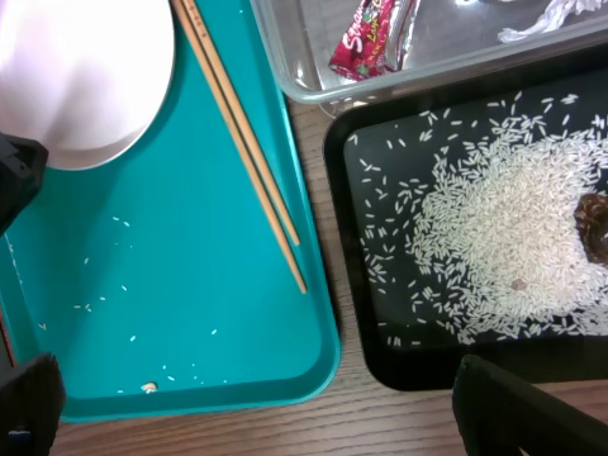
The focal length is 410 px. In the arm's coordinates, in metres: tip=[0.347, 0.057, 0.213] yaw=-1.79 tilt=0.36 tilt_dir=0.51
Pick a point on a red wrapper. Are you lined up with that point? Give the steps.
Red wrapper: pixel (369, 37)
Where the gripper would land: (328, 227)
Gap right in the picture ≈ 0.023 m
Gap up in the picture ≈ 0.127 m
Picture right, in the arm's axes = (cos(yaw), sin(yaw)) = (cos(-1.79), sin(-1.79)) = (-0.217, -0.976)
Picture up, in the arm's axes = (-sin(yaw), cos(yaw)) = (0.976, -0.217)
Move = gap right × picture right + gap up × picture up = 0.023 × (-0.217, -0.976) + 0.127 × (0.976, -0.217) = (0.119, -0.050) m
New position = tip + move = (0.347, 0.057) + (0.119, -0.050) = (0.466, 0.007) m
Length of the move = √(0.119² + (-0.050)²) = 0.129 m
Lined up (within 0.02 m)? 0.129 ≥ 0.02, so no
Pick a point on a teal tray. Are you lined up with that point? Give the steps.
Teal tray: pixel (171, 316)
Where the gripper would land: (328, 227)
Gap right in the picture ≈ -0.128 m
Gap up in the picture ≈ -0.083 m
Picture right, in the arm's axes = (cos(yaw), sin(yaw)) = (cos(-1.79), sin(-1.79)) = (-0.217, -0.976)
Picture up, in the arm's axes = (-sin(yaw), cos(yaw)) = (0.976, -0.217)
Move = gap right × picture right + gap up × picture up = -0.128 × (-0.217, -0.976) + (-0.083) × (0.976, -0.217) = (-0.053, 0.143) m
New position = tip + move = (0.347, 0.057) + (-0.053, 0.143) = (0.294, 0.200) m
Length of the move = √((-0.053)² + 0.143²) = 0.153 m
Lined up (within 0.02 m)? 0.153 ≥ 0.02, so no
